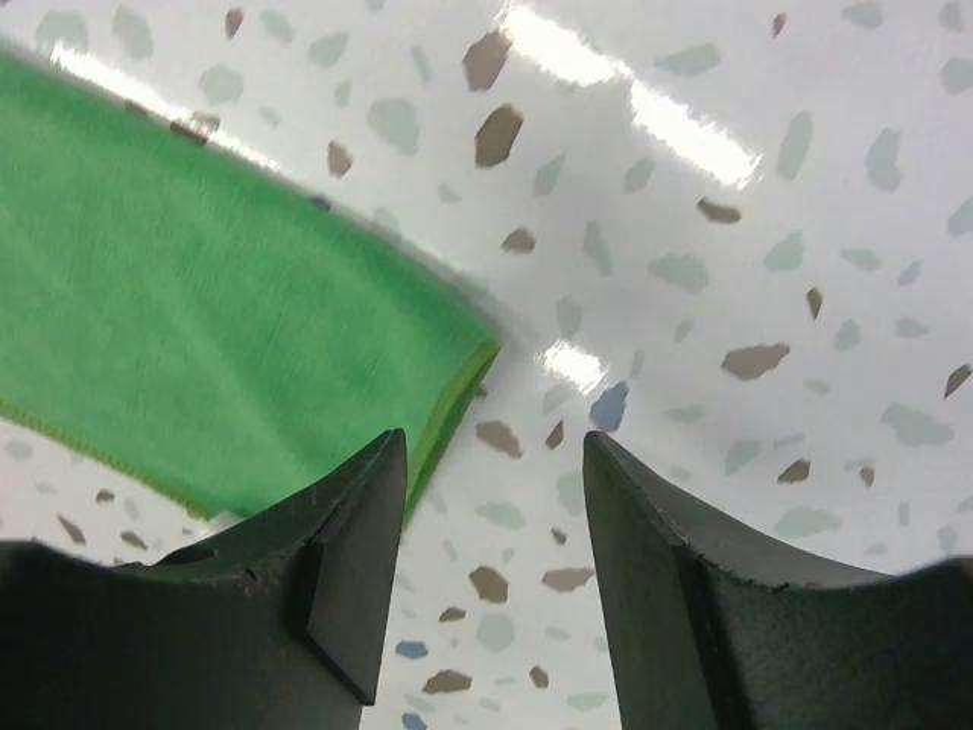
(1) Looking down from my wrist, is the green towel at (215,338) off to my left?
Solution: yes
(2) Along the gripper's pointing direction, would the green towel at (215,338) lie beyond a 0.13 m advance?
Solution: no
